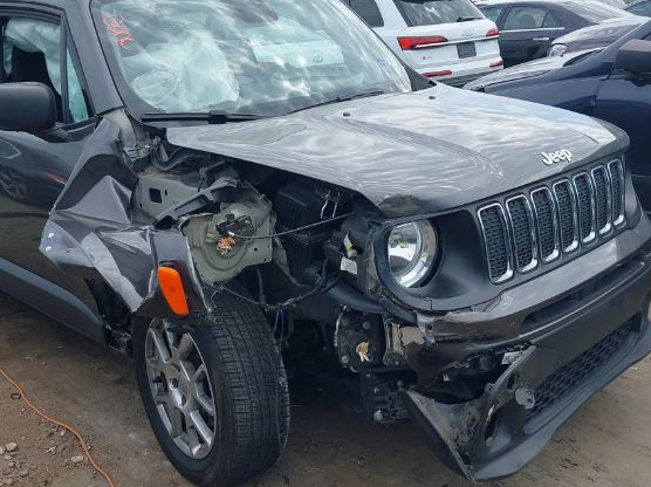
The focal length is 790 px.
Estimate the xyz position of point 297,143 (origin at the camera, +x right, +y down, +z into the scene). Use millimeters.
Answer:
(-101, -365, 2854)

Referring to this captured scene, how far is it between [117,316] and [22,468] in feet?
2.53

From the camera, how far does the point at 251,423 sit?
2860 mm

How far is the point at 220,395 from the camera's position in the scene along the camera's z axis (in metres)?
2.84

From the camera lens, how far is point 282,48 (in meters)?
3.69

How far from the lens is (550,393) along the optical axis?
114 inches

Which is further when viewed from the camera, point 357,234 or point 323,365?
point 323,365

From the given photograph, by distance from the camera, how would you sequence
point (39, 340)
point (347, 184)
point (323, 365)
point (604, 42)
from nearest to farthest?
point (347, 184) → point (323, 365) → point (39, 340) → point (604, 42)

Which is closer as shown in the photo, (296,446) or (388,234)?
(388,234)

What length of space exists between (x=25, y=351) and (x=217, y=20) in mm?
2263

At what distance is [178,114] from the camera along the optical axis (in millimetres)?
3170

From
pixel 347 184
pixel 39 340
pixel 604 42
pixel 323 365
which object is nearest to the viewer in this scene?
pixel 347 184

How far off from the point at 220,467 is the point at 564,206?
1.60 m

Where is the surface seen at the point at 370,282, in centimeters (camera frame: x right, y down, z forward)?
(14, 12, 252)

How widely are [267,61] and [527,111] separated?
118 centimetres

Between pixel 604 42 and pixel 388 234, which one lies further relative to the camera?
pixel 604 42

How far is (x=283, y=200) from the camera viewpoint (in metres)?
2.83

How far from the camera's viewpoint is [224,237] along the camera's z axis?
2.71m

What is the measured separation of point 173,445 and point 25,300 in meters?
1.39

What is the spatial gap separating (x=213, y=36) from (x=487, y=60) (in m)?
7.18

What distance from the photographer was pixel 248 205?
2.81 metres

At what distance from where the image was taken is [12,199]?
3749 mm

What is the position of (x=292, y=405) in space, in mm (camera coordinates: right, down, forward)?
(-158, 761, 3707)
